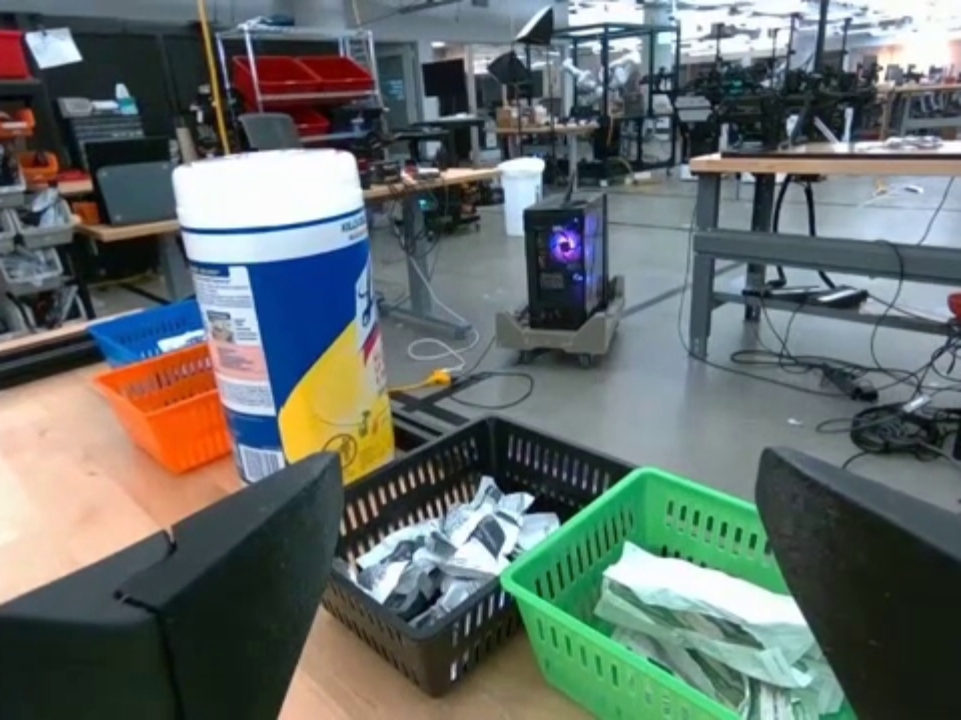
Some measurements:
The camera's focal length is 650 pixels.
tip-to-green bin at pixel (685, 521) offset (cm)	8.7 right, 12.8 down and 17.2 forward
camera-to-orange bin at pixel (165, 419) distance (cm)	43.4
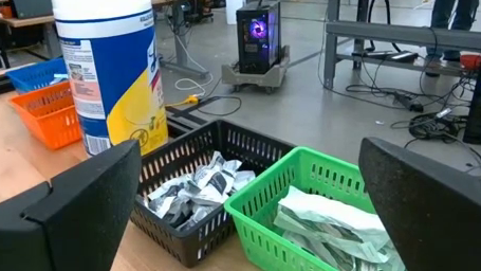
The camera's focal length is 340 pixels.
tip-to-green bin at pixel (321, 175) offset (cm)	8.7 right, 12.7 down and 17.3 forward
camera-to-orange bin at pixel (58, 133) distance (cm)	44.7
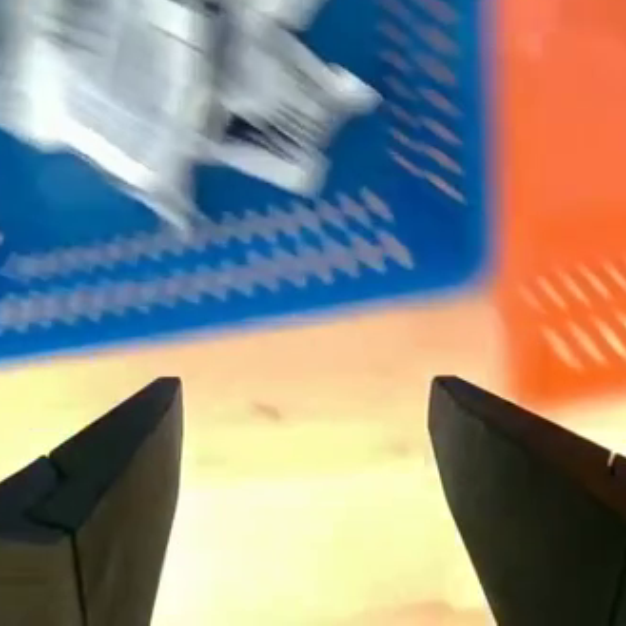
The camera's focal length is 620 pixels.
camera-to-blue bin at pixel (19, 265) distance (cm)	18.9
